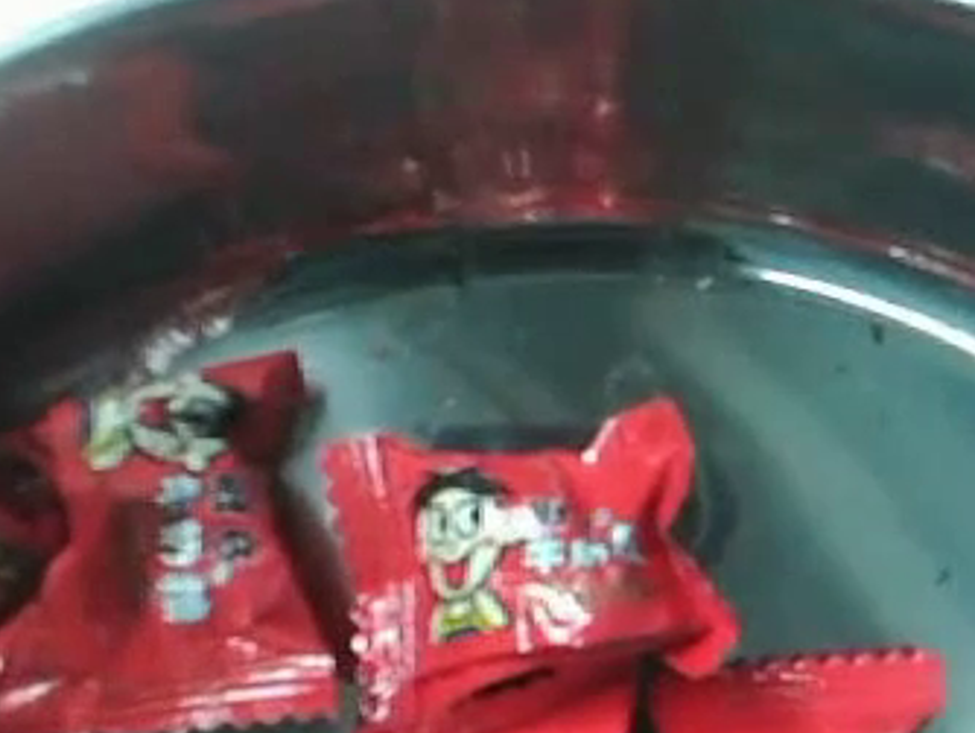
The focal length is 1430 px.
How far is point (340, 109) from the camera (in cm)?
12.5
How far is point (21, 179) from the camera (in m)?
0.120
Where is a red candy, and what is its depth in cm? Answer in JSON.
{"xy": [497, 565], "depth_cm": 12.8}
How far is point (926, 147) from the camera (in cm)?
12.9
